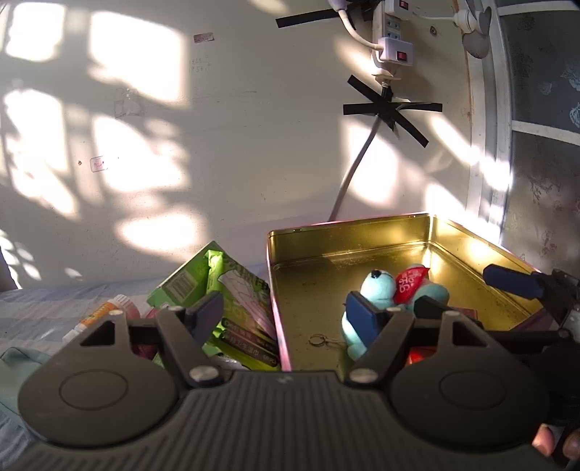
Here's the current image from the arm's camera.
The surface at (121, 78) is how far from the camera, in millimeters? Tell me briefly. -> The range from the camera to the surface at (121, 78) is 313 millimeters.
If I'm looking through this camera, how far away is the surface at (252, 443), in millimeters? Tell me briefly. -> The surface at (252, 443) has a depth from the camera of 39 millimeters.
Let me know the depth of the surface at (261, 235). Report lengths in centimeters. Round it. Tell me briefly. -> The camera is separated from the surface at (261, 235) by 46 centimeters.
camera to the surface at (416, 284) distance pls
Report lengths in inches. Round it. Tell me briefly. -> The distance between the lens and the surface at (416, 284) is 8 inches.
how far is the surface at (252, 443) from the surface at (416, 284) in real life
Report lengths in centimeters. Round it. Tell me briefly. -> A string stretched from the surface at (416, 284) to the surface at (252, 443) would measure 21 centimeters.
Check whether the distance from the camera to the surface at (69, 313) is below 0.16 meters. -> no
